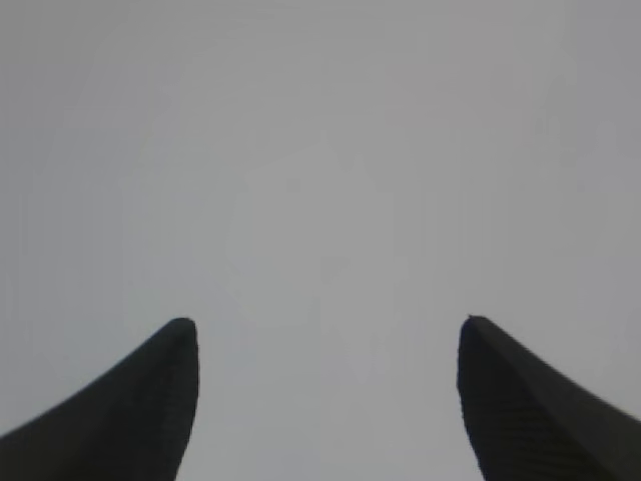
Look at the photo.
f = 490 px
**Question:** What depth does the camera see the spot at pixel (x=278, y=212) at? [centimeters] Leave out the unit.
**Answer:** 29.3

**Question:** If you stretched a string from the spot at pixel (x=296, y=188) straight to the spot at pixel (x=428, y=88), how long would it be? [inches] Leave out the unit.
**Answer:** 3.8

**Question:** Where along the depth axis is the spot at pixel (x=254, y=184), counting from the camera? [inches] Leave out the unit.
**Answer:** 11.5

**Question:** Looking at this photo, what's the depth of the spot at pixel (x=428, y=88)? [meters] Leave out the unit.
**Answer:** 0.292

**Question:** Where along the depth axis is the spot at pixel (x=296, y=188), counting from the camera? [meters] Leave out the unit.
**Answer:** 0.292

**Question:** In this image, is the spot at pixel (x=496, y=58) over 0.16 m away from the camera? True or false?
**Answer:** True.

